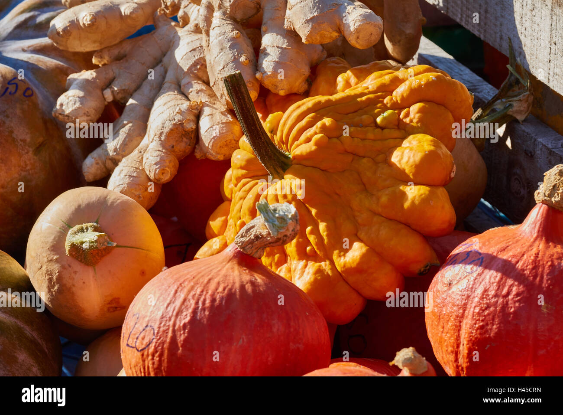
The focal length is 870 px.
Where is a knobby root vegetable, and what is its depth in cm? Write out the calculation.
Location: (151, 109)
Edges: (125, 193), (176, 24)
Apparent size = sqrt((176 - 125)^2 + (193 - 24)^2) = 177 px
True size ≈ 16.8 cm
Distance from the camera = focal length * true size / apparent size = 870 * 16.8 / 177 = 82.6 cm
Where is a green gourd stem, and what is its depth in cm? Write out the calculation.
Location: (255, 128)
Edges: (228, 75), (281, 178)
Apparent size = sqrt((281 - 228)^2 + (178 - 75)^2) = 116 px
True size ≈ 9.2 cm
Distance from the camera = focal length * true size / apparent size = 870 * 9.2 / 116 = 69.0 cm
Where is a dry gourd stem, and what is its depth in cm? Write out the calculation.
Location: (506, 99)
Edges: (477, 149), (523, 69)
Apparent size = sqrt((523 - 477)^2 + (149 - 69)^2) = 92 px
True size ≈ 8.6 cm
Distance from the camera = focal length * true size / apparent size = 870 * 8.6 / 92 = 81.3 cm
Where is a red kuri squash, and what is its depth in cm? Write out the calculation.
Location: (227, 314)
Edges: (121, 346), (300, 290)
Apparent size = sqrt((300 - 121)^2 + (346 - 290)^2) = 188 px
True size ≈ 12.9 cm
Distance from the camera = focal length * true size / apparent size = 870 * 12.9 / 188 = 59.7 cm
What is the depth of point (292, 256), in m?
0.699
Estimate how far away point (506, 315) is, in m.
0.584
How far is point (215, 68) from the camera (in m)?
0.776
